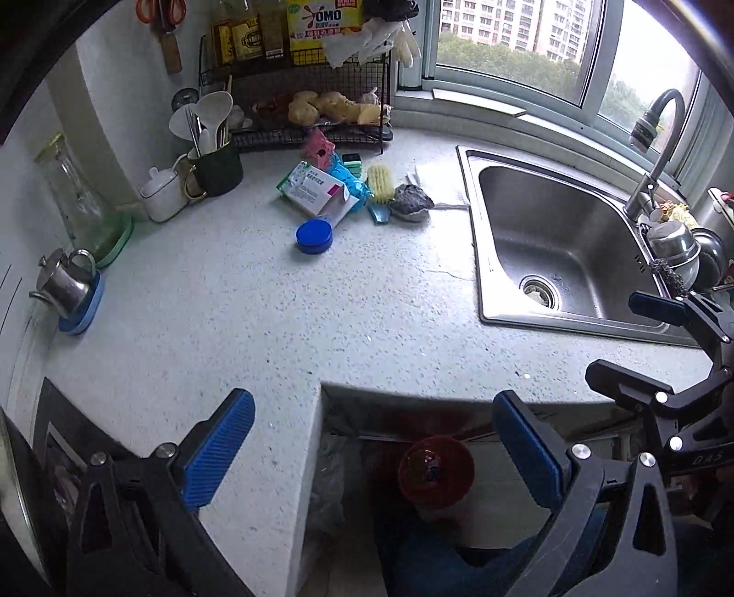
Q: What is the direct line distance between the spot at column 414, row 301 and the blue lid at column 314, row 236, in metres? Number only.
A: 0.143
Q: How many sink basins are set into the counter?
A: There is one sink basin in the counter.
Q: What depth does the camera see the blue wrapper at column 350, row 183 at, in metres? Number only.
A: 0.361
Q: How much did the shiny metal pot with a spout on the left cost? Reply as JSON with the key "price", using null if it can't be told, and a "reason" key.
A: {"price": null, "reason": "The photo does not show what the pot cost."}
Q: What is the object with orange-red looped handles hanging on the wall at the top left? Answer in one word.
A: Scissors
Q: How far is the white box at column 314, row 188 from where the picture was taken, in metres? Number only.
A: 0.354
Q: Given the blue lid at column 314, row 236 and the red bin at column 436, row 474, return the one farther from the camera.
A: red bin
